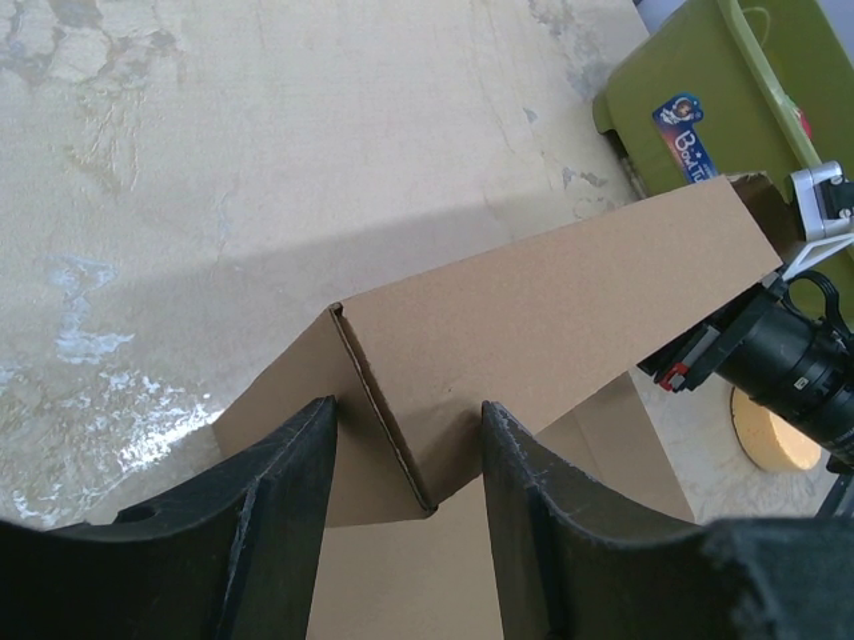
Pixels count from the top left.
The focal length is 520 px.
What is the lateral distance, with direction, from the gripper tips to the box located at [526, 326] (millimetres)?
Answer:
38 to the right
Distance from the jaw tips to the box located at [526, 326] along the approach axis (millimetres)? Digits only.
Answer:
33
